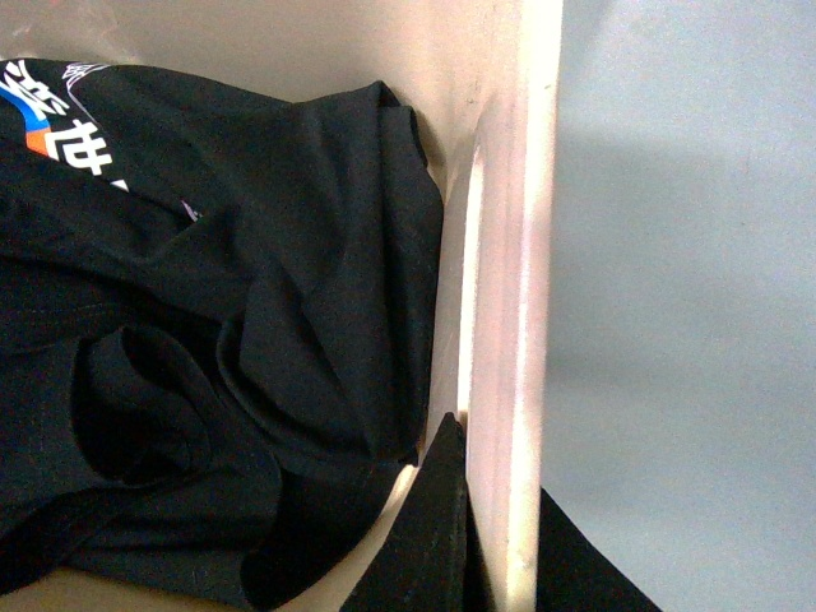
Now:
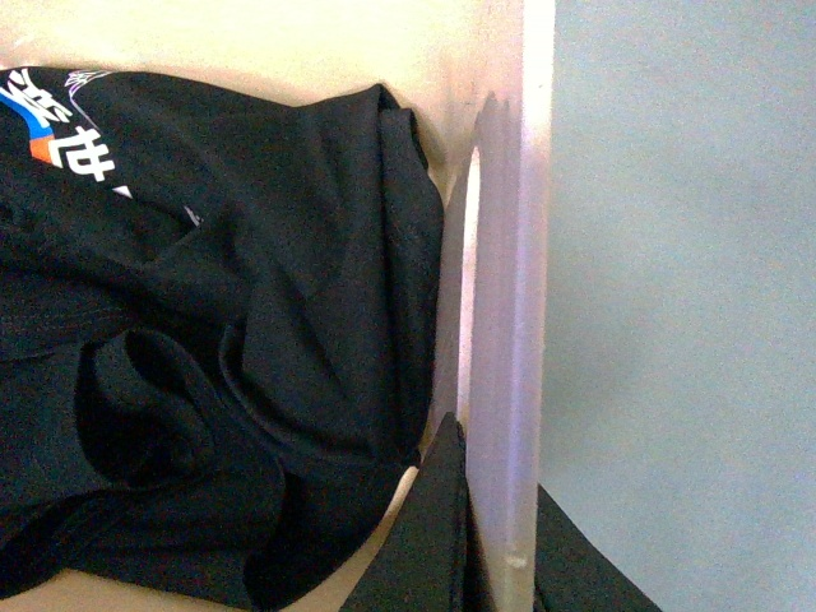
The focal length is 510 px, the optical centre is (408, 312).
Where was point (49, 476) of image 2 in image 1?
[45, 472]
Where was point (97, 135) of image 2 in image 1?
[94, 129]
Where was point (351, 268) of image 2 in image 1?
[350, 264]
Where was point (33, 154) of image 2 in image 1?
[29, 147]
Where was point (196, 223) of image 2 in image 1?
[194, 219]
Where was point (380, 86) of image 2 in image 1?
[380, 83]
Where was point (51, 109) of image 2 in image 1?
[48, 101]
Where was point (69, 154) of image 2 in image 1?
[66, 148]
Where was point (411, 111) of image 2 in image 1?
[411, 109]
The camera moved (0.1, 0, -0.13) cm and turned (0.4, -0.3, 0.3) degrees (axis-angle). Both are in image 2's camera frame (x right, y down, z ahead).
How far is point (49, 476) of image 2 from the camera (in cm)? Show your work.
Match in image 1: (45, 472)
Lens distortion: small
Corrected for the turn = (45, 472) rotated by (-0.4, 0.3, -0.3) degrees = (49, 477)
Disparity in y = 477 − 476 = 1 px, too small to triangulate
Estimated depth ≈ 20.9 cm
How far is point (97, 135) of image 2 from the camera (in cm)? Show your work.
Match in image 1: (94, 129)
Lens distortion: small
Corrected for the turn = (94, 129) rotated by (-0.4, 0.3, -0.3) degrees = (97, 135)
Disparity in x = 97 − 97 = 0 px, too small to triangulate
Estimated depth ≈ 23.4 cm
